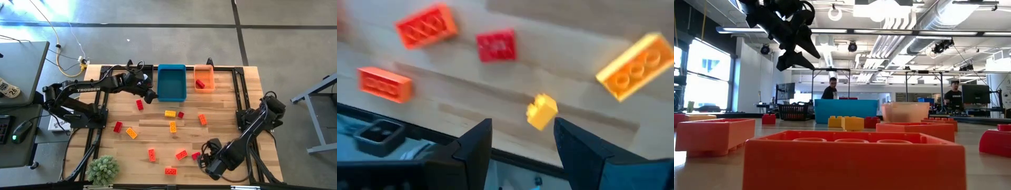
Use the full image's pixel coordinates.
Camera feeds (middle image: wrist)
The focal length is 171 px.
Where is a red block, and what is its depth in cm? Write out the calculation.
Pixel: (496, 45)
Edges: (478, 47), (515, 43)
Span in pixels = sqrt((515 - 478)^2 + (47 - 43)^2) = 37 px
Physical span ≈ 4.4 cm
Depth = focal length * physical span / span in pixels = 171 * 4.4 / 37 = 20.3 cm
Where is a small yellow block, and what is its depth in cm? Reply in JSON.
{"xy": [541, 110], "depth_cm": 19.2}
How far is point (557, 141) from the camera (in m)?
0.10
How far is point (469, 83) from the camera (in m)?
0.23
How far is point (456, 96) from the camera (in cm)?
23.9
